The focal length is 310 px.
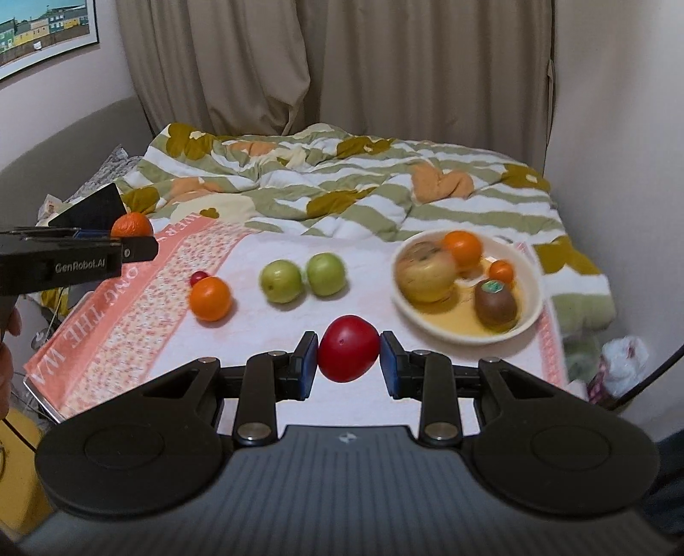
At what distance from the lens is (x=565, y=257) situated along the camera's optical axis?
1.802 feet

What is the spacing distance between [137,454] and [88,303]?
0.483 meters

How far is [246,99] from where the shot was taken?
1.352 m

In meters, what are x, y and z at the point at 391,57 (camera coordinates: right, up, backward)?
(0.203, 0.926, -1.214)

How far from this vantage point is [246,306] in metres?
0.403

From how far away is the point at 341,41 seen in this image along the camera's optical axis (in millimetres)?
1179

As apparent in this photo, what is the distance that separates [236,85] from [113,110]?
71.7 cm

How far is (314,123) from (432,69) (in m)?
0.637

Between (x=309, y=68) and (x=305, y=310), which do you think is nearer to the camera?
(x=305, y=310)

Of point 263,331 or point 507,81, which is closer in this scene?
point 263,331

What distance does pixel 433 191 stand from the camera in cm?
94.5

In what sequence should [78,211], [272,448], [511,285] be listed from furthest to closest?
[78,211]
[511,285]
[272,448]

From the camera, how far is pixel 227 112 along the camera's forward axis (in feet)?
4.602

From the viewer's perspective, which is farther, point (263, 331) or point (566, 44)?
point (566, 44)

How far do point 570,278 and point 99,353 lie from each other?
80.9 centimetres

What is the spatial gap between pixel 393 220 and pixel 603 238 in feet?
2.262

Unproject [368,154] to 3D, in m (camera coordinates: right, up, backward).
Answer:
(0.086, 0.433, -1.220)

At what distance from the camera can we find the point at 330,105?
1.415m

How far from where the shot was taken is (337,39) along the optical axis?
1.173 m

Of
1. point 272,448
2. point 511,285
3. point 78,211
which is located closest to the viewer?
point 272,448

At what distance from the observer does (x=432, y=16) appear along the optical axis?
40.33 inches

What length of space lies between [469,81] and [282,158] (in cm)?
90.5

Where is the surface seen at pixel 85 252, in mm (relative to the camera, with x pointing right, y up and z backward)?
(-127, 5, -117)
